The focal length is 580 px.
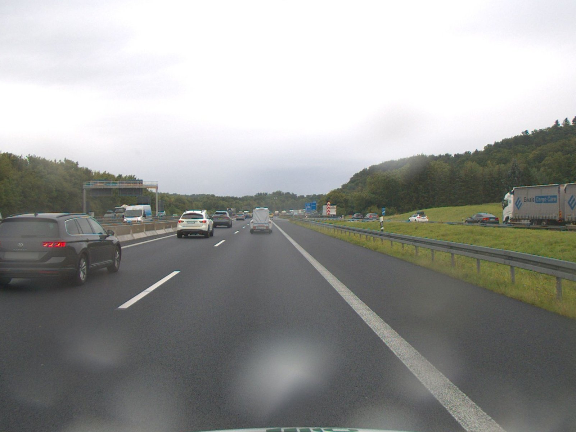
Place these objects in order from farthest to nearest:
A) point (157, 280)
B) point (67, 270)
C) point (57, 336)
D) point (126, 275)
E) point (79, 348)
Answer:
point (126, 275) > point (157, 280) > point (67, 270) > point (57, 336) > point (79, 348)

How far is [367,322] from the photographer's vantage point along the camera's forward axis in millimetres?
8390

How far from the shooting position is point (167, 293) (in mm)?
10951

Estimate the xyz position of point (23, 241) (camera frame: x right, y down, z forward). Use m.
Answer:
(-4.76, 0.43, 10.44)

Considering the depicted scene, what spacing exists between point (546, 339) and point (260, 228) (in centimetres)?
3706

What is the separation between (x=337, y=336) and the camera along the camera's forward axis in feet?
23.9

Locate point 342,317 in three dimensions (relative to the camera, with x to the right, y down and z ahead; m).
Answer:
(0.80, 1.43, 8.65)

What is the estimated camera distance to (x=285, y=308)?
9503mm

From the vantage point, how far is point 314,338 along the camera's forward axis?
7.17 m

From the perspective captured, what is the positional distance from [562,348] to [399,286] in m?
5.78

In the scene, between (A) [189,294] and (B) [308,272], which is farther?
(B) [308,272]

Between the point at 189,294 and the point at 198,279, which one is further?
the point at 198,279

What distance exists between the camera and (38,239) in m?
10.6

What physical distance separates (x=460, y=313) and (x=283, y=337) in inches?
137

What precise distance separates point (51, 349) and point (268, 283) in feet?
22.6

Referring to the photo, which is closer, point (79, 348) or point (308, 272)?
point (79, 348)

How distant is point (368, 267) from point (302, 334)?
9.77 m

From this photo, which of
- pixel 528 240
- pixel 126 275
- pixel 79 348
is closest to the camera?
pixel 79 348

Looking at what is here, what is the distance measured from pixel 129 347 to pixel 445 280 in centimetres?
893

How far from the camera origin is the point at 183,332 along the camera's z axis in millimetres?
7488

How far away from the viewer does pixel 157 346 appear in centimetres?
679

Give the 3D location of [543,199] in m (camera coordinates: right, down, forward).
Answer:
(24.51, -1.48, 56.15)

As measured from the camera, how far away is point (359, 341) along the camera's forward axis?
712 centimetres
